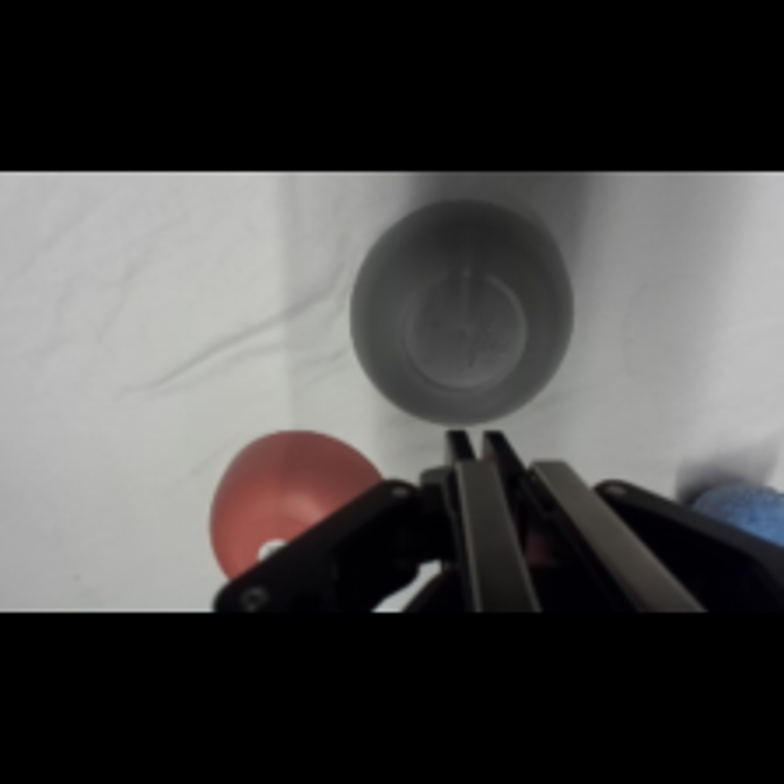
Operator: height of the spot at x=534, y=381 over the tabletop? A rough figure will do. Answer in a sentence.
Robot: Its height is 49 mm.
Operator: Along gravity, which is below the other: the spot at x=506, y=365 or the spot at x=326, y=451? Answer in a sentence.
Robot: The spot at x=326, y=451 is lower.
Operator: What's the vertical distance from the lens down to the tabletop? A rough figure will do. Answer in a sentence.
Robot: It's 352 mm up.
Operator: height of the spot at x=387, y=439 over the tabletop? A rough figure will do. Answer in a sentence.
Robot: Its height is 0 mm.
